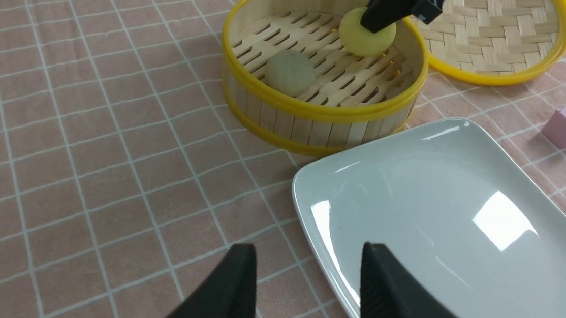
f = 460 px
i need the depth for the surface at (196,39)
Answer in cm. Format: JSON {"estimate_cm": 55.1}
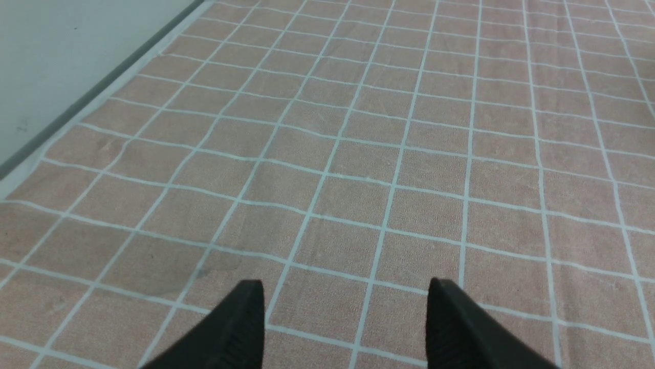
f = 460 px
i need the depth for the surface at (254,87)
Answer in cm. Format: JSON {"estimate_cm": 38.9}
